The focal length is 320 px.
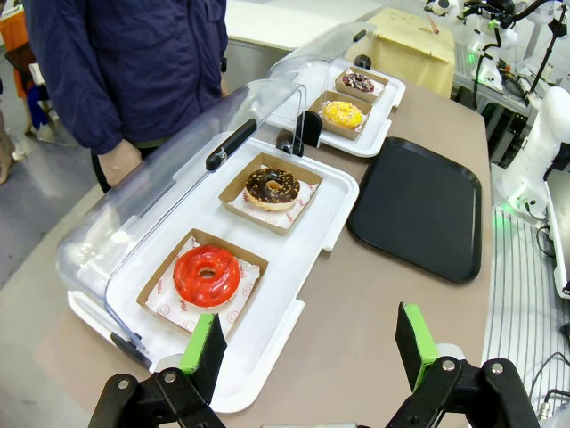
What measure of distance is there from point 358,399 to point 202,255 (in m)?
0.286

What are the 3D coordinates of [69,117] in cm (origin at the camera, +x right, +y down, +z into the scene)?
(-40.4, -19.0, 49.0)

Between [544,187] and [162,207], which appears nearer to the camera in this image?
[162,207]

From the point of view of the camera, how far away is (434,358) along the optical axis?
0.096 metres

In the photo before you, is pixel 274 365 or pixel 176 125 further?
pixel 176 125

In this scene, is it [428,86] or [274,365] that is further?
[428,86]

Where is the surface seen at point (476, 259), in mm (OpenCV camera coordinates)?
(355, 76, 521)

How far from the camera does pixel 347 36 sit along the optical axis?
721mm

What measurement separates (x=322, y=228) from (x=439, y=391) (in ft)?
1.518

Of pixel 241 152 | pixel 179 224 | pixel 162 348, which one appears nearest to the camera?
pixel 162 348

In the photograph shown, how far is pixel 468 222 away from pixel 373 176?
22.2 centimetres

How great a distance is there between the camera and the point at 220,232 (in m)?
0.514

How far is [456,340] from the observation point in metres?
0.426

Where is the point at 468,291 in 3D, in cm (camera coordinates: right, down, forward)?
(31.7, 12.4, 48.5)

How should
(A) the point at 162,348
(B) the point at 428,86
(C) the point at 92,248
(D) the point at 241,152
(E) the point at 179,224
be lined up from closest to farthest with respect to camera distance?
1. (C) the point at 92,248
2. (A) the point at 162,348
3. (E) the point at 179,224
4. (D) the point at 241,152
5. (B) the point at 428,86

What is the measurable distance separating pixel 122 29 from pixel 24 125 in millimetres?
2608

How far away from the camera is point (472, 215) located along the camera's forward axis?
607 mm

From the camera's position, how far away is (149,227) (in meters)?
0.281

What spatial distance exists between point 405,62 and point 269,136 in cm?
125.4

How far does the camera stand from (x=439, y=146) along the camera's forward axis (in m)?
0.754

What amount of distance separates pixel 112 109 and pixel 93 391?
49.4 centimetres

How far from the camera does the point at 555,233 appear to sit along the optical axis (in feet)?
2.350

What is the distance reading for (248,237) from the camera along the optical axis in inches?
20.20
